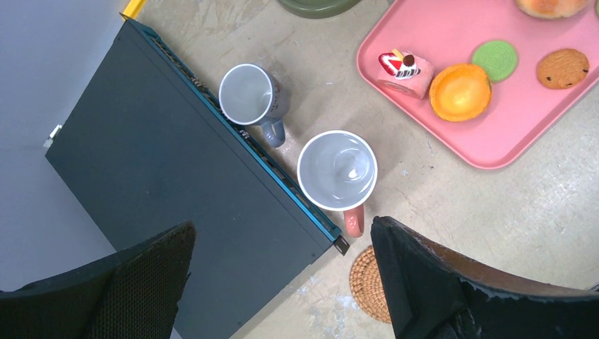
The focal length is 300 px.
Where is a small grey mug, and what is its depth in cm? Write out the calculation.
Pixel: (252, 98)
Opposite edges: (223, 79), (282, 116)
Apparent span = √((282 − 223)² + (116 − 79)²) = 70 px
Actual span ≈ 8.1 cm
Distance = focal length × actual span / apparent span = 300 × 8.1 / 70 = 34.7 cm
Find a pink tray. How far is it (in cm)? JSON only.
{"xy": [437, 28], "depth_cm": 35.6}
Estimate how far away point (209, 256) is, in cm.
43.0
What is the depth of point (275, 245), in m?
0.40
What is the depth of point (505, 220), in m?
0.35
